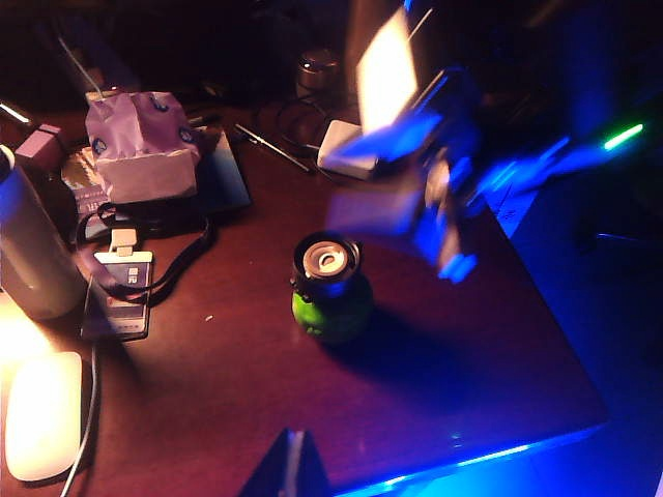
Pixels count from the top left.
The mouse lies ahead of the gripper tips, along the gripper axis, by 0.213m.
The mouse is positioned to the gripper's left.
